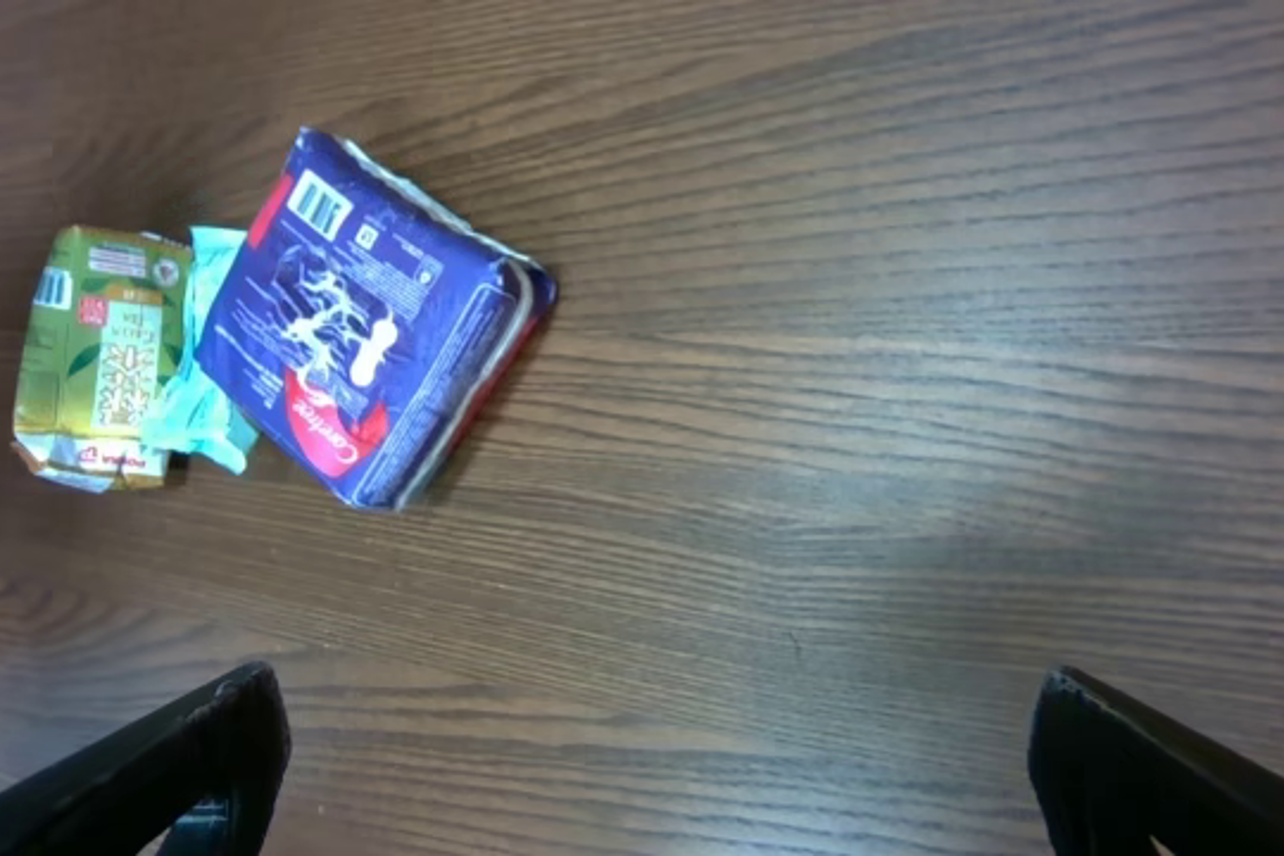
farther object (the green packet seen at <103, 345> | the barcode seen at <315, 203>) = green packet
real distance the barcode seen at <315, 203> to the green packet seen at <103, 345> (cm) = 16.7
